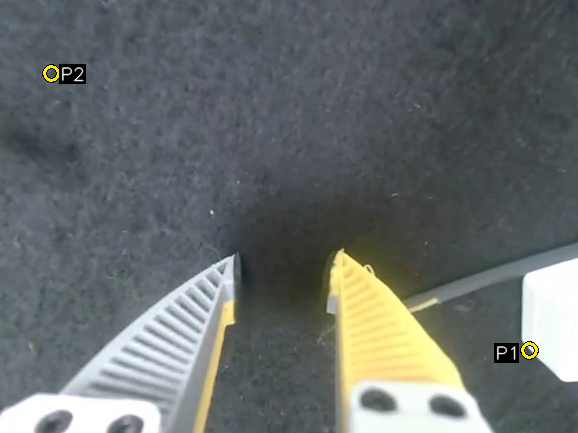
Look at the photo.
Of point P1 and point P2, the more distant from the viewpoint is point P1.
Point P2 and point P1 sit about 5.9 inches from each other.
